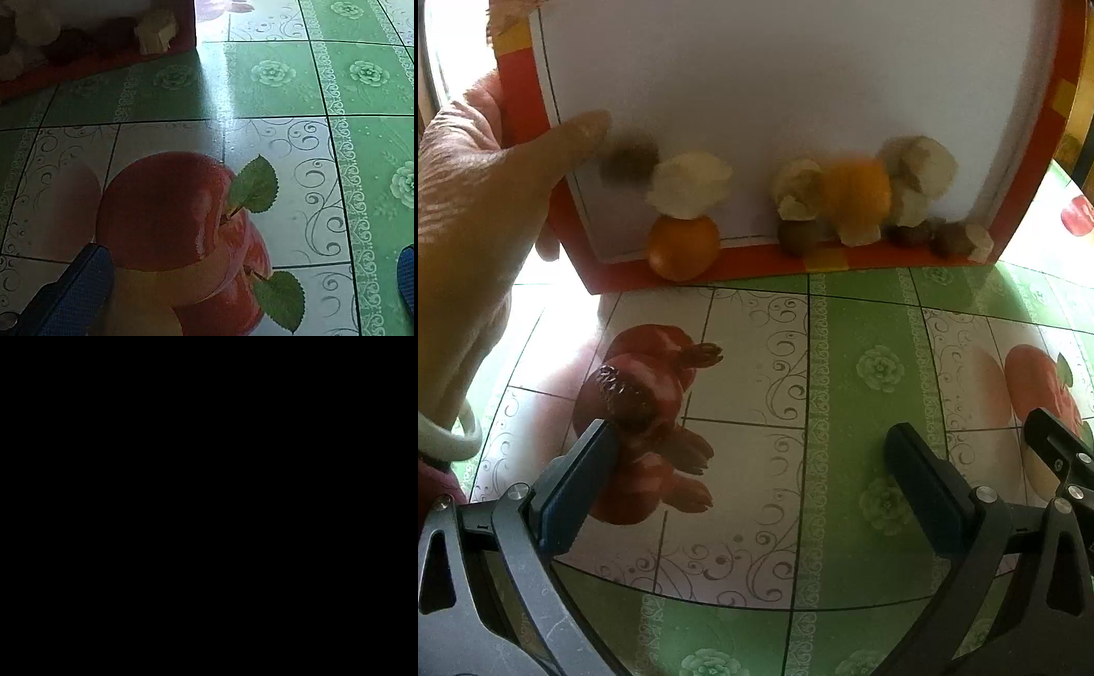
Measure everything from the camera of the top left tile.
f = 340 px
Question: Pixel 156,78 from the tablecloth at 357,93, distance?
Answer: The distance is about 10.4 centimetres.

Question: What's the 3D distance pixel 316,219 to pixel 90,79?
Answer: Best guess: 14.1 centimetres.

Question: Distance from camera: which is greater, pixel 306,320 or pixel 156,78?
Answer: Pixel 156,78 is the more distant one.

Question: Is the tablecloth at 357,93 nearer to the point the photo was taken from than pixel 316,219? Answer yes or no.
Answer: no

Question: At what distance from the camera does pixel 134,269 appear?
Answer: Maybe 11.9 centimetres.

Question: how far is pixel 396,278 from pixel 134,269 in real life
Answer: About 9.5 centimetres apart.

